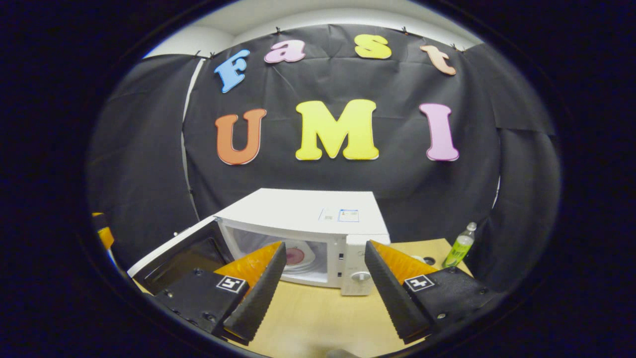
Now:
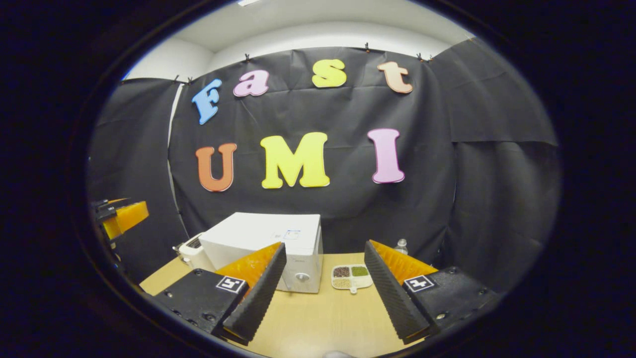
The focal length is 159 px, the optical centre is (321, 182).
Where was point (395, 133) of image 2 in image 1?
[447, 110]
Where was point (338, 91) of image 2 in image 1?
[383, 63]
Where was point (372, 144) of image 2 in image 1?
[425, 118]
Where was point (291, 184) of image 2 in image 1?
[332, 155]
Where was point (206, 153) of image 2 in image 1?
[228, 121]
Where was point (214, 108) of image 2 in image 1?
[241, 76]
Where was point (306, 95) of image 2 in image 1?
[349, 63]
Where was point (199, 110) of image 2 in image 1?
[222, 79]
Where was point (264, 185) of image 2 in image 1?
[298, 156]
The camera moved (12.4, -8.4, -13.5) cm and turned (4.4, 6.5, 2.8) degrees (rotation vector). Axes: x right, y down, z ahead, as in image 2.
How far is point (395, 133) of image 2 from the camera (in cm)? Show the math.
Same point in image 1: (447, 110)
Lens distortion: too large to triangulate
Depth by eye ≈ 71.7 cm
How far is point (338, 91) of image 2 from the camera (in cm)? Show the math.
Same point in image 1: (383, 63)
Lens distortion: too large to triangulate
Depth by eye ≈ 72.0 cm
